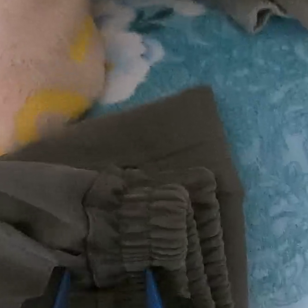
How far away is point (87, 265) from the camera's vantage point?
0.348ft

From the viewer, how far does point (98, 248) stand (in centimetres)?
10.7

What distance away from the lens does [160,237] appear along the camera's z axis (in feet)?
0.357

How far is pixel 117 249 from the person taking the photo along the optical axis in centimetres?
10.7

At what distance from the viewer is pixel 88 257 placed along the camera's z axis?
0.106 m
